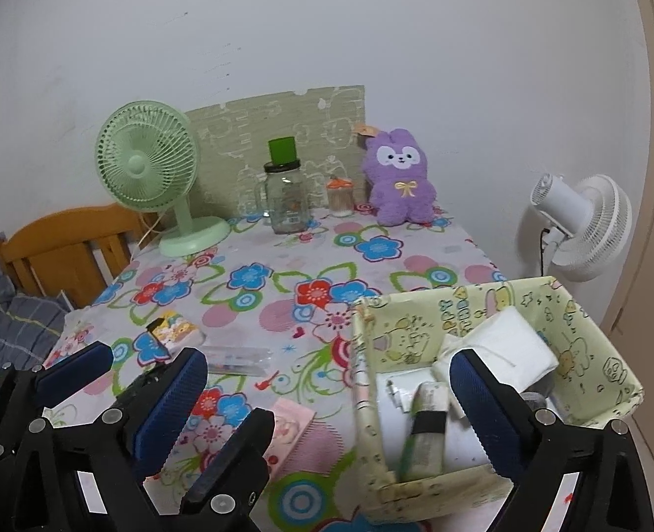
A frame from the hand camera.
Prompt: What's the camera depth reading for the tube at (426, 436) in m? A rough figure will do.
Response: Roughly 0.16 metres from the viewpoint.

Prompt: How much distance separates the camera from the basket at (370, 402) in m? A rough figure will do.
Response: Somewhere near 0.15 metres.

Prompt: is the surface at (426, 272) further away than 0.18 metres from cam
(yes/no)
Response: Yes.

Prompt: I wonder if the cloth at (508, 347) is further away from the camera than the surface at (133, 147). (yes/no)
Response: No.

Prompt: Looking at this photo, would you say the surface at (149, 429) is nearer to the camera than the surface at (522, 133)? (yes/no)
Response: Yes.

